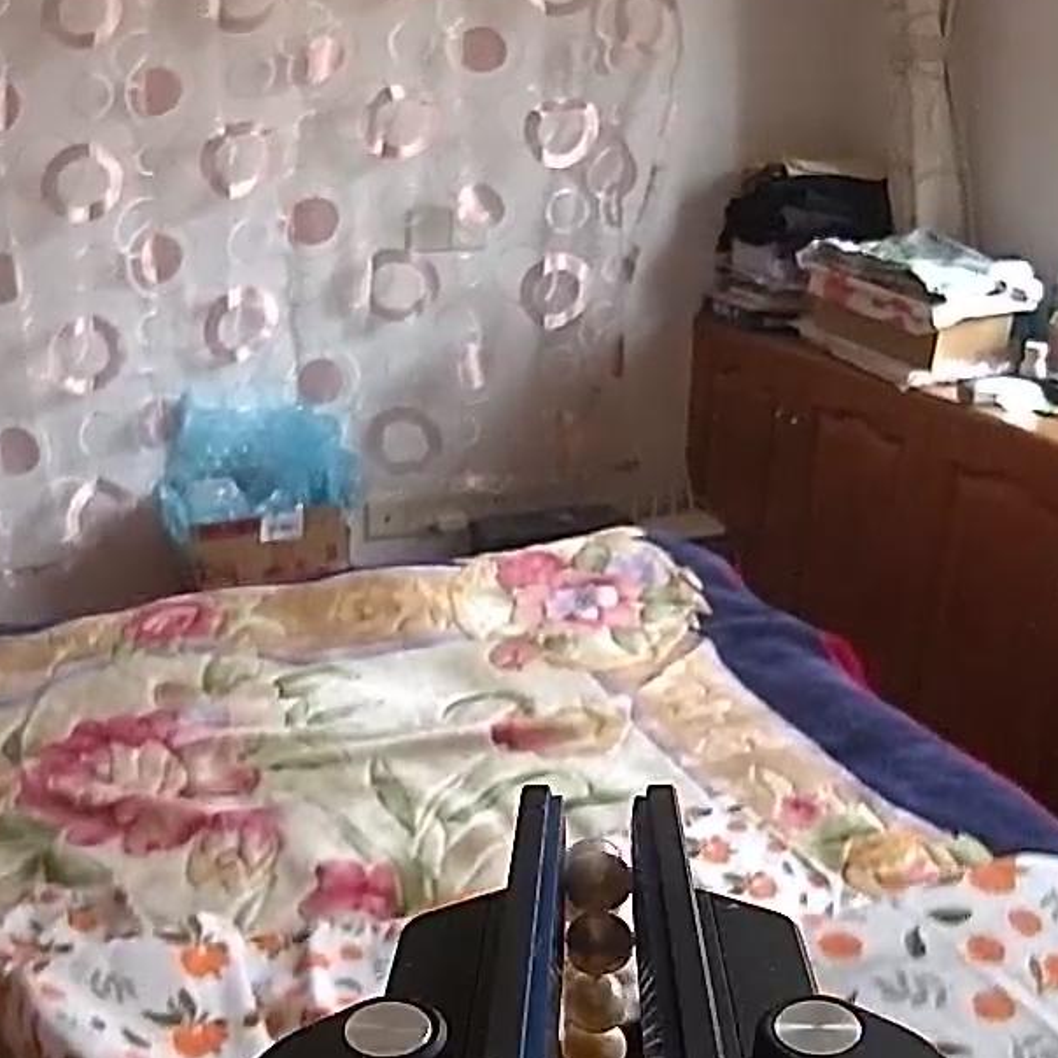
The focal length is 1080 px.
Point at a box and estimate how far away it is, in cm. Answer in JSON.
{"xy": [303, 540], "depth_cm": 189.7}
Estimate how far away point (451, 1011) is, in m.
0.086
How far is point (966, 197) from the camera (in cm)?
211.9
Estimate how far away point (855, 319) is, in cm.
193.2
